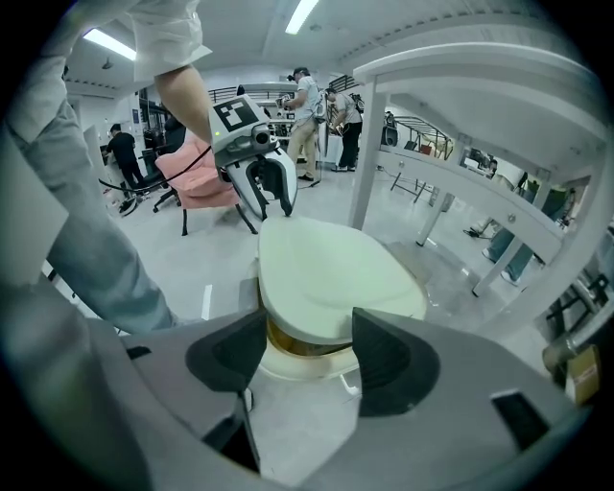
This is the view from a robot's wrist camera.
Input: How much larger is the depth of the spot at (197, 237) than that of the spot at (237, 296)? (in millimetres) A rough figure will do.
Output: 327
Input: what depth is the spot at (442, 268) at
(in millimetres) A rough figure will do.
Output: 755
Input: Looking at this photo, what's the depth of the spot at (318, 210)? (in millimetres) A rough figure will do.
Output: 1346
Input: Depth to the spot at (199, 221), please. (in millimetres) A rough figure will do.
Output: 1149
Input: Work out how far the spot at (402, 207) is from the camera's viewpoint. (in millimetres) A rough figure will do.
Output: 1478
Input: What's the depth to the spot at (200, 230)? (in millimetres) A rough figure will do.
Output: 1037
